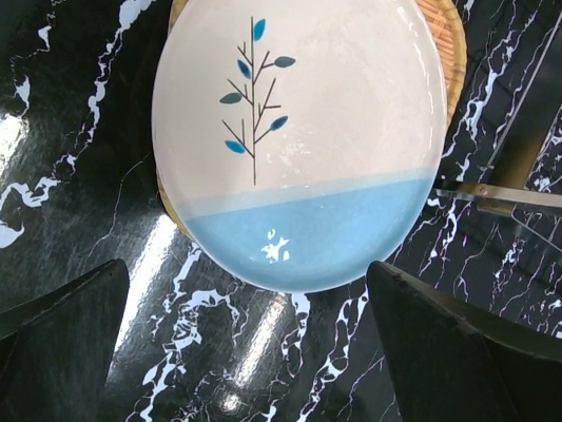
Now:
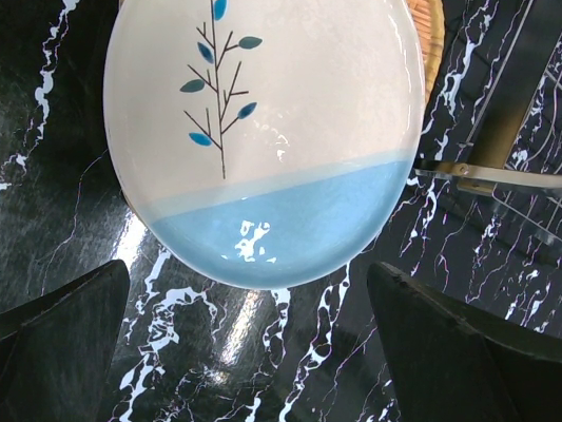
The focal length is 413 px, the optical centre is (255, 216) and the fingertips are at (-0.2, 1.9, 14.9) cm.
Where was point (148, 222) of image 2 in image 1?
[184, 220]
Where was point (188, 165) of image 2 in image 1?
[222, 169]
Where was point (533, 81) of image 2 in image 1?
[552, 110]
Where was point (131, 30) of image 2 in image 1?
[180, 45]
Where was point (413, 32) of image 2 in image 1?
[437, 58]
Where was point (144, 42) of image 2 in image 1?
[191, 57]
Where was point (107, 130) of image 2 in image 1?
[153, 132]
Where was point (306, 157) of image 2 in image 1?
[331, 170]
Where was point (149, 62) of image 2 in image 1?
[194, 75]
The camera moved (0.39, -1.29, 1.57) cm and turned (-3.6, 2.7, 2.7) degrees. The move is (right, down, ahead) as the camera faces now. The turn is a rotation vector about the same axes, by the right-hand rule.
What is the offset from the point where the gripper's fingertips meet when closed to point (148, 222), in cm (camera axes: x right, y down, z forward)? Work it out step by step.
Match in image 1: (184, 220)
Lens distortion: small
With the camera's turn undone = (184, 220) rotated by (3.6, -2.7, -2.7) degrees = (163, 198)
Shift in y = 198 - 222 = -24 px
Pixels from centre = 198 - 216 = -18 px
Depth = (focal length * move down - pixels from centre * move ahead) / shift = (413 * (-1.29) - (-18) * 1.57) / (-24) = (-532.77 - (-28.26)) / (-24) = -504.51 / (-24) = 21.0 cm
Right of the camera = (x - centre x) * depth / focal length = (148 - 255) * 21.0 / 413 = -5.4 cm
Down from the camera = (y - centre y) * depth / focal length = (222 - 216) * 21.0 / 413 = 0.3 cm
Offset = (right, down, depth) - fingertips = (-5.4, 0.3, 21.0) - (-0.2, 1.9, 14.9) = (-5.2, -1.6, 6.1) cm
Is that point where the fingertips would close? no
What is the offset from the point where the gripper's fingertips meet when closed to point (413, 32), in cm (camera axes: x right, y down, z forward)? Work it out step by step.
Match in image 1: (437, 58)
Lens distortion: small
With the camera's turn undone = (437, 58) rotated by (3.6, -2.7, -2.7) degrees = (411, 23)
Shift in y = 23 - 32 = -9 px, too small to triangulate
Depth by eye: about 25.6 cm
Right of the camera = (x - centre x) * depth / focal length = (413 - 255) * 25.6 / 413 = 9.8 cm
Down from the camera = (y - centre y) * depth / focal length = (32 - 216) * 25.6 / 413 = -11.4 cm
Offset = (right, down, depth) - fingertips = (9.8, -11.4, 25.6) - (-0.2, 1.9, 14.9) = (10.0, -13.3, 10.7) cm
Is that point where the fingertips would close? no
